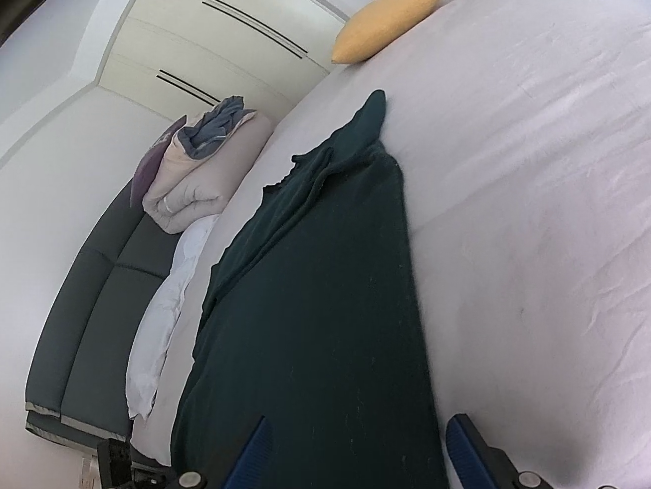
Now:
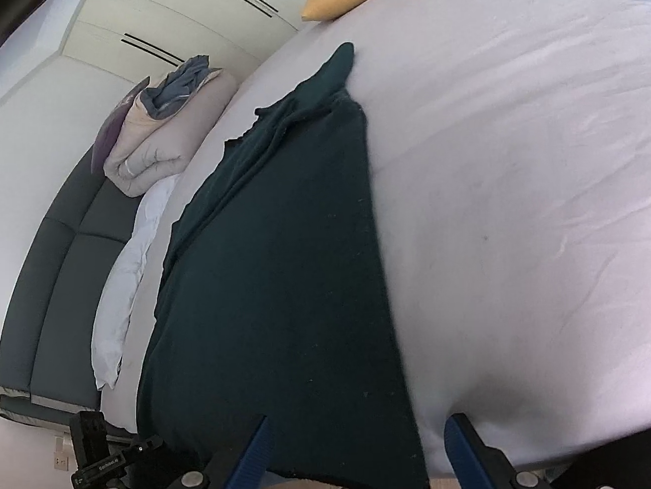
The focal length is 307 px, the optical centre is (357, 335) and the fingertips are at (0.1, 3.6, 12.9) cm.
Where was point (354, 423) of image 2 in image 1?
[394, 483]
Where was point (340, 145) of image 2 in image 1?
[378, 202]
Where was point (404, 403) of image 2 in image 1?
[441, 469]
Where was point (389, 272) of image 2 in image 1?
[430, 342]
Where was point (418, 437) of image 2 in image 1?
out of view
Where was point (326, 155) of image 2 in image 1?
[366, 212]
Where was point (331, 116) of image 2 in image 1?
[369, 170]
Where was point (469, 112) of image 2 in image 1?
[503, 171]
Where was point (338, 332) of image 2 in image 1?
[380, 396]
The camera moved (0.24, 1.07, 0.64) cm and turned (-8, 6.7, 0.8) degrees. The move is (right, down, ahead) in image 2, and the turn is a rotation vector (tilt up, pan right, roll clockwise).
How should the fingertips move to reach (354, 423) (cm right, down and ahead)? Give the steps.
Match in image 1: (394, 483)
Lens distortion: too large to triangulate
Depth by eye ≈ 14.1 cm
Right of the camera ≈ -0.1 cm
Down from the camera ≈ 4.2 cm
Offset = (right, down, depth) - fingertips = (-0.1, 4.2, 14.1) - (0.1, 3.6, 12.9) = (-0.2, 0.6, 1.2) cm
Is that point where the fingertips would close? maybe
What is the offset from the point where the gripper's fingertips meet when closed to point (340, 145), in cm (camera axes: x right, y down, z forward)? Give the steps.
Match in image 1: (378, 202)
Lens distortion: too large to triangulate
Depth by eye ≈ 19.6 cm
Right of the camera ≈ -1.3 cm
Down from the camera ≈ -14.1 cm
Offset = (right, down, depth) - fingertips = (-1.3, -14.1, 19.6) - (0.1, 3.6, 12.9) = (-1.4, -17.7, 6.7) cm
Is that point where the fingertips would close? no
